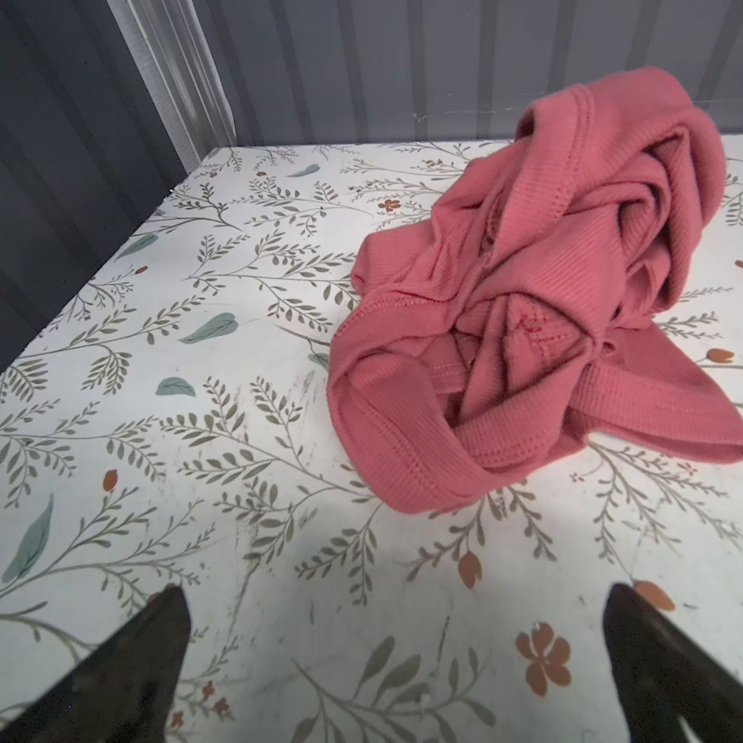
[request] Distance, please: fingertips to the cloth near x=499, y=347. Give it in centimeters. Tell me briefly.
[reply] Straight-line range from the fingertips to the cloth near x=499, y=347: 10 centimeters.
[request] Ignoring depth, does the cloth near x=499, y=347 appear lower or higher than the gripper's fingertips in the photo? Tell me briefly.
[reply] The cloth near x=499, y=347 is higher in the photo.
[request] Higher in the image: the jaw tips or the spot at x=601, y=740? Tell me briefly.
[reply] In the image, the jaw tips appear higher than the spot at x=601, y=740.
